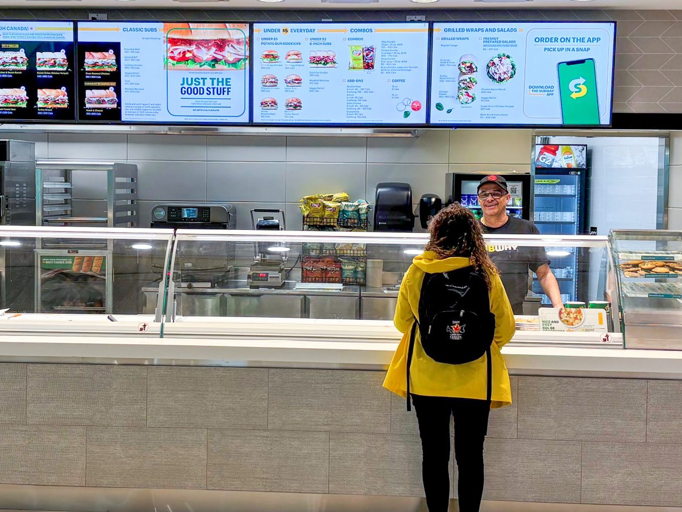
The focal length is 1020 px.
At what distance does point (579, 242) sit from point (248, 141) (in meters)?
2.97

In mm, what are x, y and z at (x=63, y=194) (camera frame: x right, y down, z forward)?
(-1853, -413, 6680)

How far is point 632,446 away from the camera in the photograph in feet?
14.5

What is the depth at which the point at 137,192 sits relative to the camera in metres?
6.94

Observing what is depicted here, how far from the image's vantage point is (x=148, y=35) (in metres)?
6.16

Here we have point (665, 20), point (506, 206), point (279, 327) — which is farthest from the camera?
point (665, 20)

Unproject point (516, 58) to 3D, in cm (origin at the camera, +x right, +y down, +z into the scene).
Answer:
(105, -119, 617)

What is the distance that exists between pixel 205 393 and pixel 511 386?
132 centimetres

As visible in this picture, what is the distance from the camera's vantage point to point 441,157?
692cm

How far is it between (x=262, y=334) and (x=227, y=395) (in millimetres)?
309

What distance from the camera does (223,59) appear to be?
6.17 metres

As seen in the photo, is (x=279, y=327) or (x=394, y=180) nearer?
(x=279, y=327)

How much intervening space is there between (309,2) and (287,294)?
2016 mm

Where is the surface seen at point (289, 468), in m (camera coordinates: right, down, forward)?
(-0.22, 0.92, 4.43)

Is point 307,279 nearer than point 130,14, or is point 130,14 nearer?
point 307,279

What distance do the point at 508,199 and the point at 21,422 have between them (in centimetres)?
272

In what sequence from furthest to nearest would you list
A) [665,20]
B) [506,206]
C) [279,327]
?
[665,20] → [506,206] → [279,327]

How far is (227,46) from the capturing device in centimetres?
616

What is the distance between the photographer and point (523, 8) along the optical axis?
641 centimetres

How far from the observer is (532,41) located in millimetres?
6178

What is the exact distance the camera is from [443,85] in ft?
20.3

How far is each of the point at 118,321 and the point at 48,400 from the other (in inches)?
18.2

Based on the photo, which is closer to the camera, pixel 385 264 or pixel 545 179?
pixel 385 264
